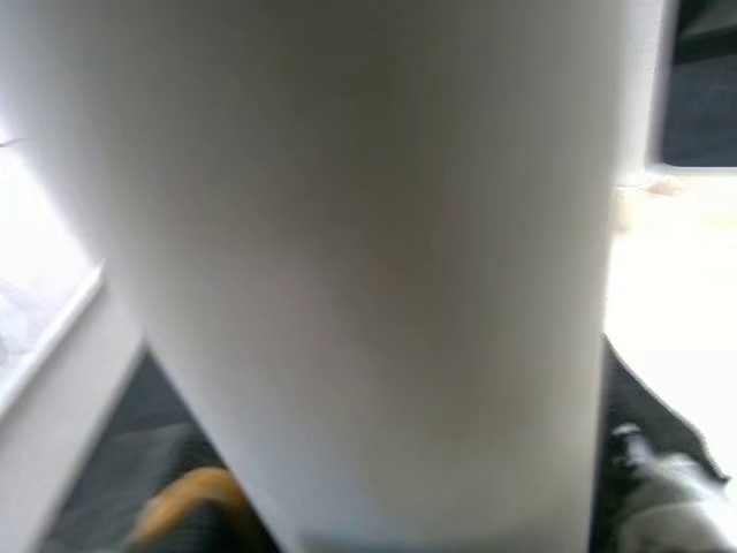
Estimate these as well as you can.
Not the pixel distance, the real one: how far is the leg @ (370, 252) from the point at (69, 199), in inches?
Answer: Looks like 1.2 in.
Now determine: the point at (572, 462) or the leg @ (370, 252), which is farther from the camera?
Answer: Farther: the point at (572, 462)
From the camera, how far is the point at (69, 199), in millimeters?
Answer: Maybe 44 mm.
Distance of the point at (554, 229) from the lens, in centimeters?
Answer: 4.3 cm or so.
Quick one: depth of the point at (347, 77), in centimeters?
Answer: Around 3.4 cm.
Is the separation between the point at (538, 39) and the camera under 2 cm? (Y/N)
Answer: N
